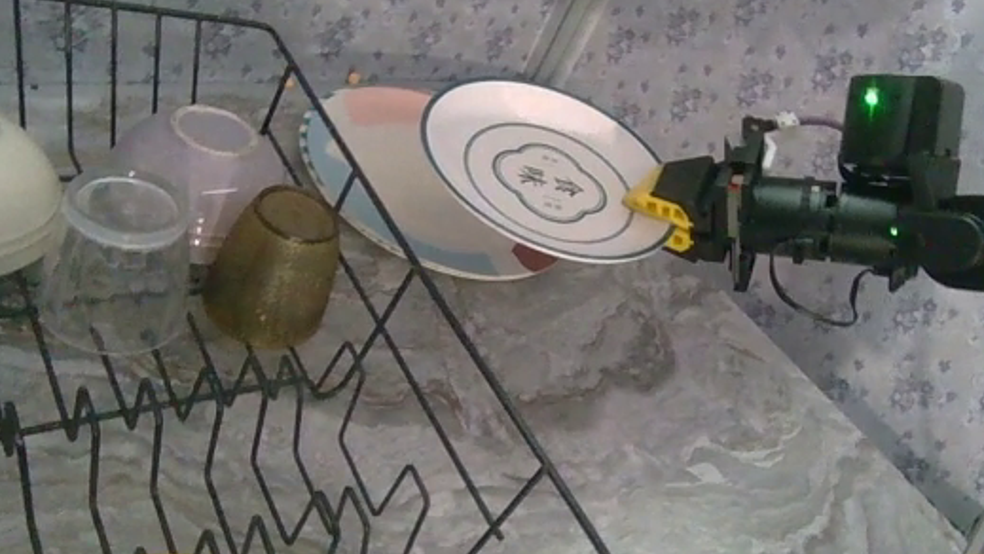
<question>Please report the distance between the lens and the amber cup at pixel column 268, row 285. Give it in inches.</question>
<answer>16.6 inches.</answer>
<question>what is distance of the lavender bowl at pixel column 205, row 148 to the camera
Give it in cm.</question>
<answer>44.9 centimetres.</answer>
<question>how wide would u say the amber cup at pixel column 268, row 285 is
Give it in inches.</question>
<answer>2.6 inches.</answer>
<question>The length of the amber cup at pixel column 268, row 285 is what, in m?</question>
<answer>0.097 metres.</answer>
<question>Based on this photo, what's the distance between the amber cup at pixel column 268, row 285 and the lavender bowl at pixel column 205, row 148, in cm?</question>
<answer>10.1 centimetres.</answer>
